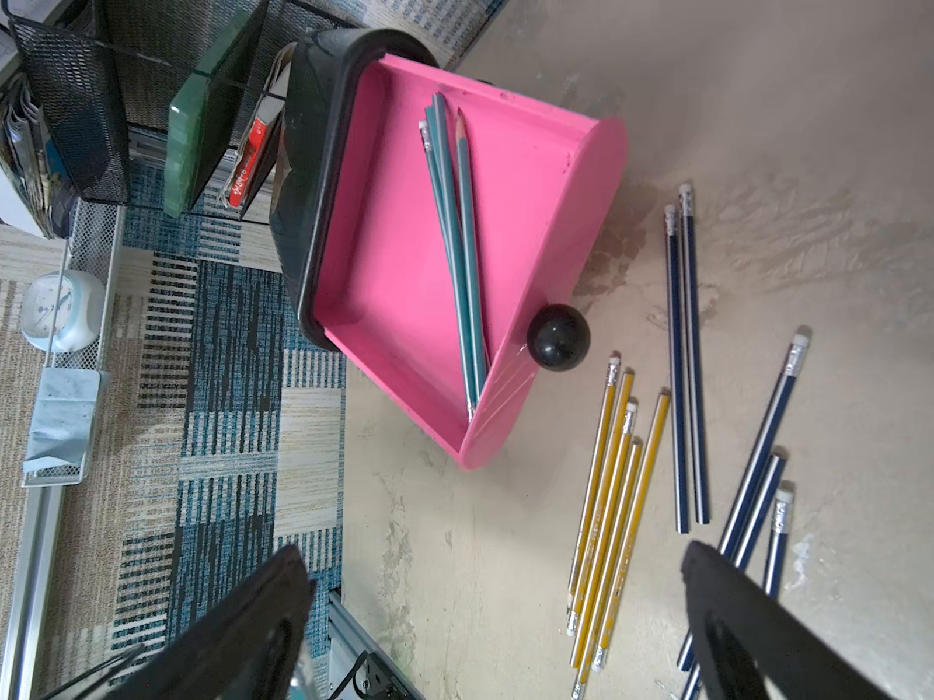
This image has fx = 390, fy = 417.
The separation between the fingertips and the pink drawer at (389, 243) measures 23.9 cm.
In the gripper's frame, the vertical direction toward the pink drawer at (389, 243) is up.
